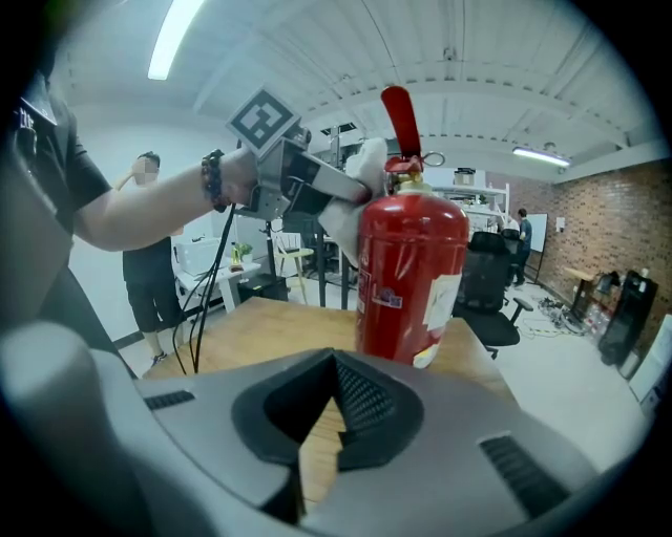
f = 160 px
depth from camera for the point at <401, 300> ~14.5 cm.
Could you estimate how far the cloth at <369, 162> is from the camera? ~16.8 cm.
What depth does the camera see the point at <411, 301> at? ~14.2 cm.
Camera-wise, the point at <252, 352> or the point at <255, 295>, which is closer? The point at <252, 352>.
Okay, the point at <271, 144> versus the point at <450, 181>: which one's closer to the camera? The point at <271, 144>.
